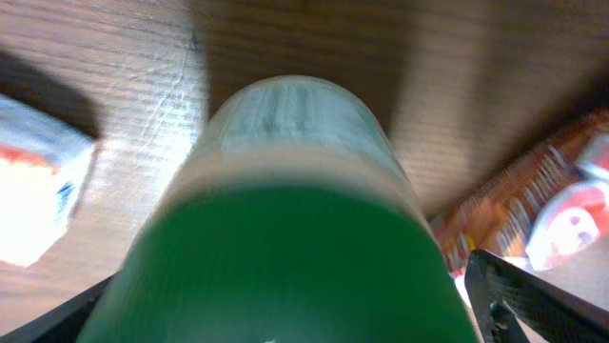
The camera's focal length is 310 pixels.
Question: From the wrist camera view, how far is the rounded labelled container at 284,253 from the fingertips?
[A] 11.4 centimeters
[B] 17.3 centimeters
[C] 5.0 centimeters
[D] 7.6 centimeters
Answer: [C]

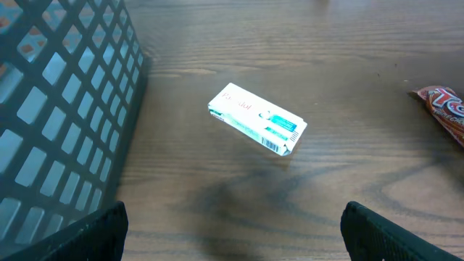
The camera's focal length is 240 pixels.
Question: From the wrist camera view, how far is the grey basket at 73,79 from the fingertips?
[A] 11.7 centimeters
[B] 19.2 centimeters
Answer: [B]

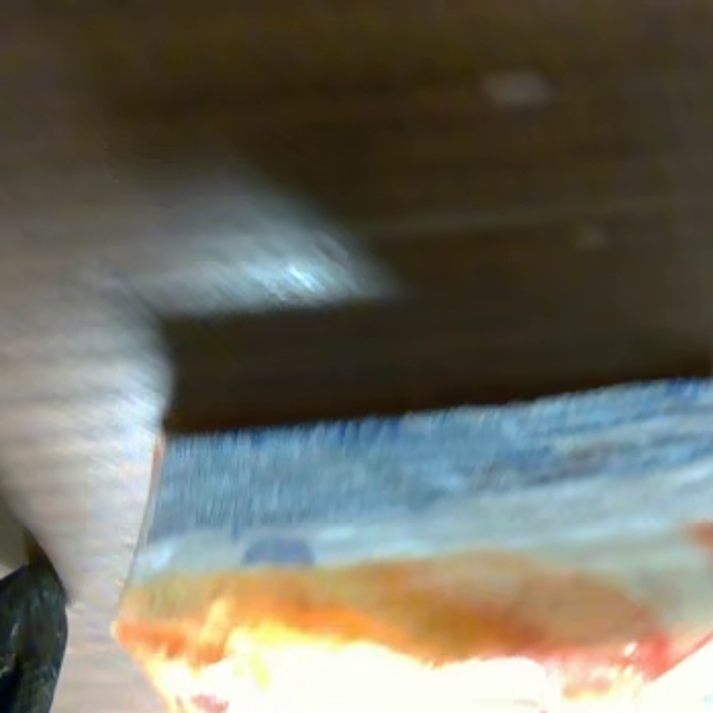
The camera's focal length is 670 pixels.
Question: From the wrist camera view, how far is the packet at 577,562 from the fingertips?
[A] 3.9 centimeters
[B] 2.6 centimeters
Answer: [A]

